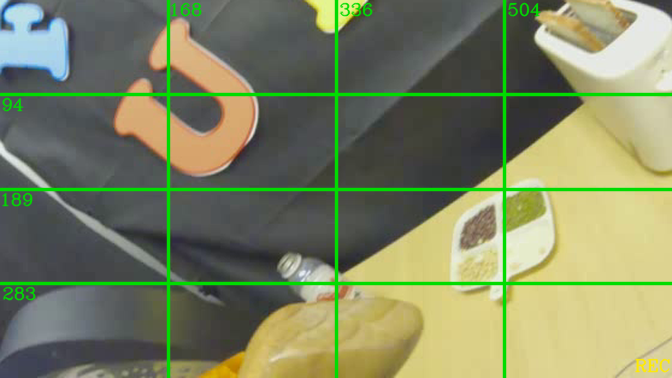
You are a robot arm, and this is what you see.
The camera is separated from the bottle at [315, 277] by 59 centimetres.
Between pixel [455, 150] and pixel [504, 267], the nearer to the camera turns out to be pixel [504, 267].
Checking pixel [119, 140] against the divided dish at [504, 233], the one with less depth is the divided dish at [504, 233].
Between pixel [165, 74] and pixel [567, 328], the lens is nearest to pixel [567, 328].
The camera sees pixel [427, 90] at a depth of 67 centimetres.
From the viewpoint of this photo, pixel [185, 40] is 68 centimetres away.
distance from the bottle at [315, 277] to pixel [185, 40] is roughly 56 centimetres
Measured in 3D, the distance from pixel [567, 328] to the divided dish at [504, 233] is 19 centimetres.
